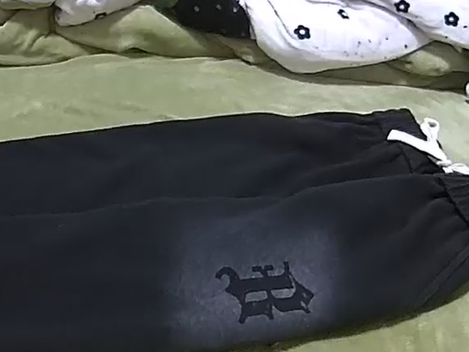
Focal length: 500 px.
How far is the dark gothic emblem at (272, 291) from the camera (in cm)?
39.9
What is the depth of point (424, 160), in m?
0.51
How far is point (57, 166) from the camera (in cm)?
54.4
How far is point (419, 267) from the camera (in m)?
0.40
